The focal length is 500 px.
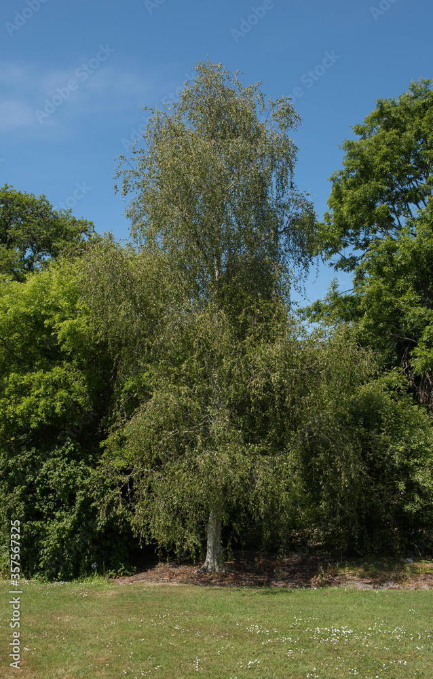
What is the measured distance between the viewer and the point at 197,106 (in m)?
15.3

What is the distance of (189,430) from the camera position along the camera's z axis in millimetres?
11750

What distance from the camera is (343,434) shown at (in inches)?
519

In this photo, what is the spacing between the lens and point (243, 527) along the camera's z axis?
551 inches

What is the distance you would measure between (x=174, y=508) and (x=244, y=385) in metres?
3.24

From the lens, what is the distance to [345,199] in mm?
20828

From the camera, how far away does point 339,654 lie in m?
7.02

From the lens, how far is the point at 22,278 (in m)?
26.2

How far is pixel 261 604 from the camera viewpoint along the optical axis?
10.2 m

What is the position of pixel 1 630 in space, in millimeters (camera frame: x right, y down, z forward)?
(-3424, 4622, 8023)

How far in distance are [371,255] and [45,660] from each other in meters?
17.0

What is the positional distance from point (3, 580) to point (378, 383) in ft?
38.3

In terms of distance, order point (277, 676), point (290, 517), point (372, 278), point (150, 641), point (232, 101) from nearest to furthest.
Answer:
1. point (277, 676)
2. point (150, 641)
3. point (290, 517)
4. point (232, 101)
5. point (372, 278)

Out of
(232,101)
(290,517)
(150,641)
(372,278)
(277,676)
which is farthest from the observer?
(372,278)

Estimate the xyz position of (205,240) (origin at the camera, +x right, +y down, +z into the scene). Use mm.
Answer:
(-314, -2770, 14164)

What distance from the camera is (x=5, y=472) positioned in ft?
45.7

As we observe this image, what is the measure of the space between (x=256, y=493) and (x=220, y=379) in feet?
9.07

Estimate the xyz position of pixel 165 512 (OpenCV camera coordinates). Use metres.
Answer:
(-1.14, 3.85, 11.20)

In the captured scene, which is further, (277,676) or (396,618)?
(396,618)

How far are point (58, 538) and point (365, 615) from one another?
770cm

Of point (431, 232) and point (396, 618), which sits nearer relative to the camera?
point (396, 618)

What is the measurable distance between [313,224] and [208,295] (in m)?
4.14

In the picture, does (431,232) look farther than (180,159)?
Yes
